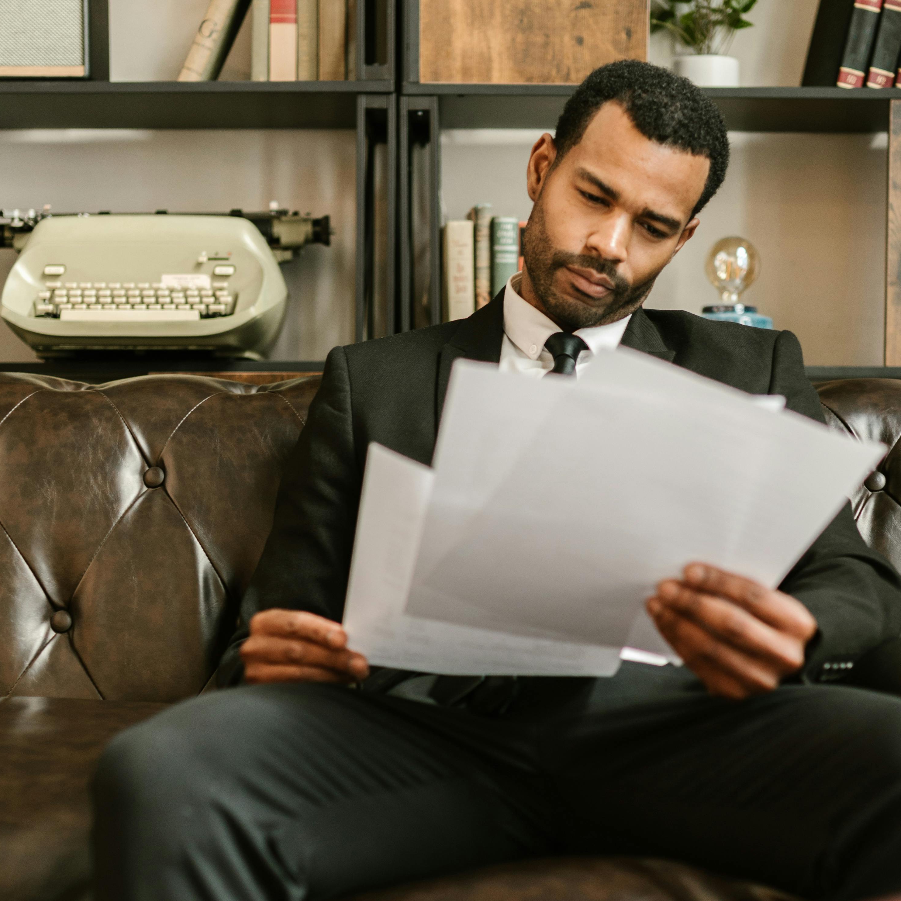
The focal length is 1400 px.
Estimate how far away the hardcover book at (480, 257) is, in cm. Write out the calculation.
Edge pixels: (479, 205), (487, 303)
Physical span ≈ 16.3 cm
Span in the image = √((487 - 479)² + (303 - 205)²) = 98 px
Depth = focal length × physical span / span in the image = 1400 × 16.3 / 98 = 232.9 cm
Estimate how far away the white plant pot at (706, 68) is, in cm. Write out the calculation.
Edge pixels: (672, 69), (739, 71)
Physical span ≈ 11.4 cm
Span in the image = √((739 - 672)² + (71 - 69)²) = 67 px
Depth = focal length × physical span / span in the image = 1400 × 11.4 / 67 = 238.2 cm
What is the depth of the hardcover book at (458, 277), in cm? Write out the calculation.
Edge pixels: (457, 220), (459, 319)
Physical span ≈ 16.5 cm
Span in the image = √((459 - 457)² + (319 - 220)²) = 99 px
Depth = focal length × physical span / span in the image = 1400 × 16.5 / 99 = 233.3 cm
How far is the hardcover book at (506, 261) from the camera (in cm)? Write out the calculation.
Edge pixels: (496, 216), (496, 294)
Physical span ≈ 13.0 cm
Span in the image = 294 - 216 = 78 px
Depth = focal length × physical span / span in the image = 1400 × 13.0 / 78 = 233.3 cm
